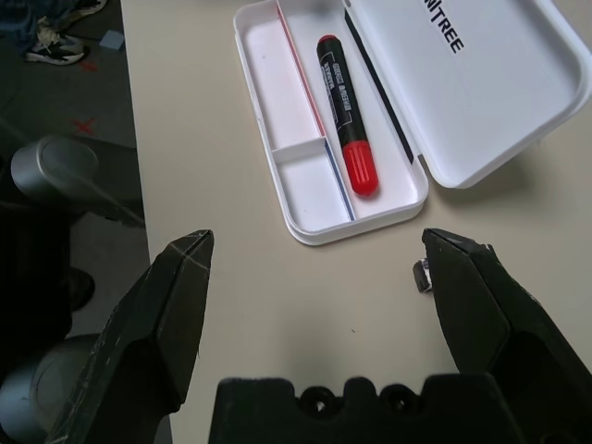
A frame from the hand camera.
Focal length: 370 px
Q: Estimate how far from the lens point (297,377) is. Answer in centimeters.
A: Point (297,377) has a depth from the camera of 18.9cm.
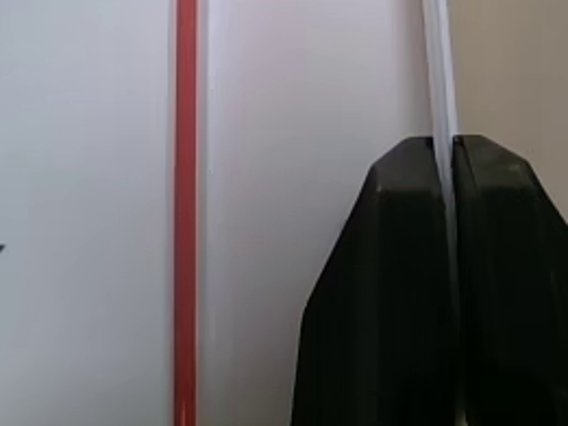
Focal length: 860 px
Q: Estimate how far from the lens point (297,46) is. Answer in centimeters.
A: Point (297,46) has a depth from the camera of 14.7cm.
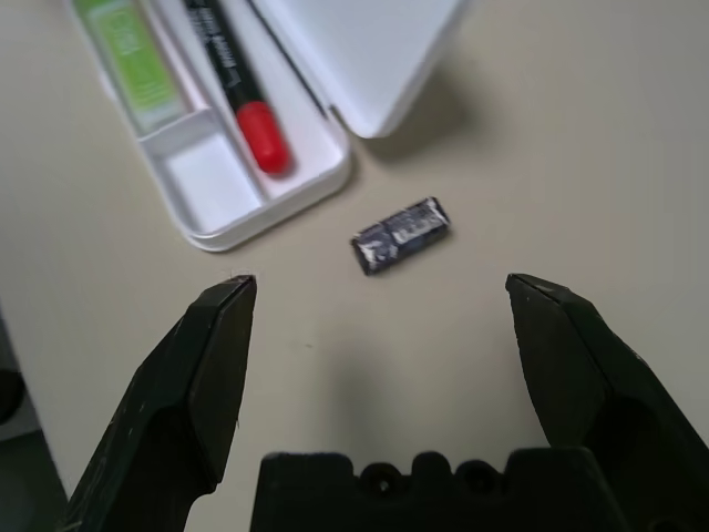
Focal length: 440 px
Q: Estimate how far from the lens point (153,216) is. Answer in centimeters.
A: Point (153,216) has a depth from the camera of 20.4cm.
